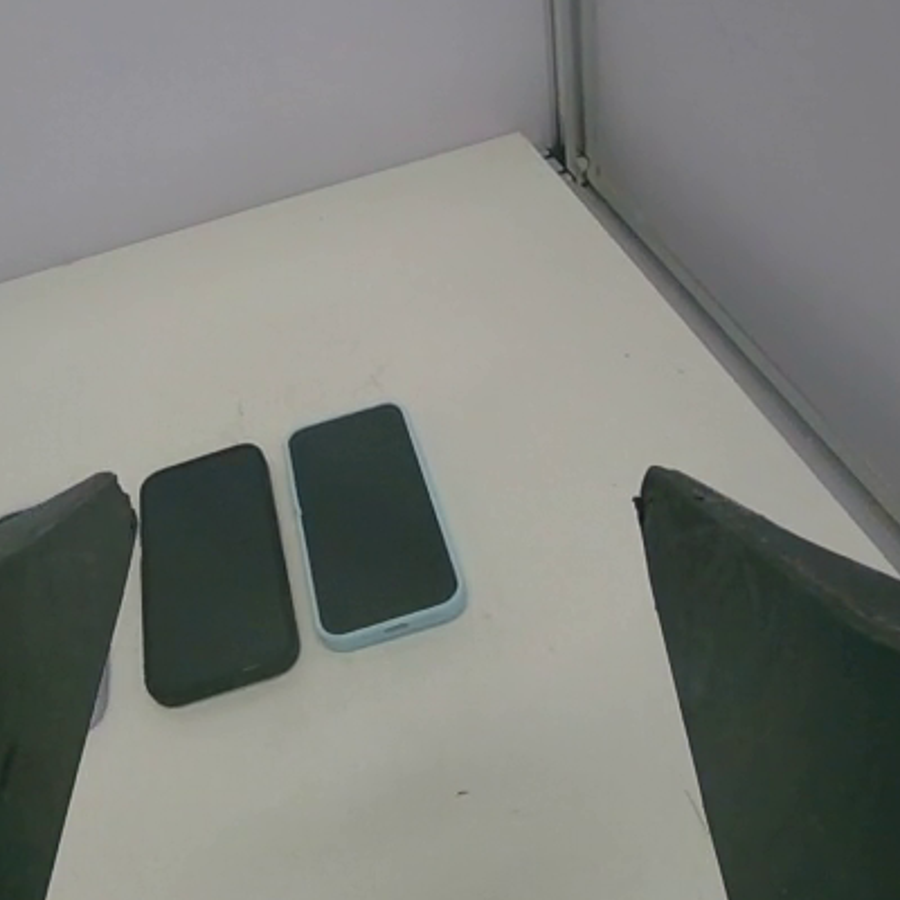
The phone near 383,572: how wide?
[A] 48 mm
[B] 71 mm
Answer:
B
Please report the distance between the lens and the light-blue-cased handset near 403,624.
[A] 662 mm
[B] 412 mm
Answer:
B
So how far away from us is the phone near 383,572 in this picture?
[A] 220 mm
[B] 431 mm
Answer:
B
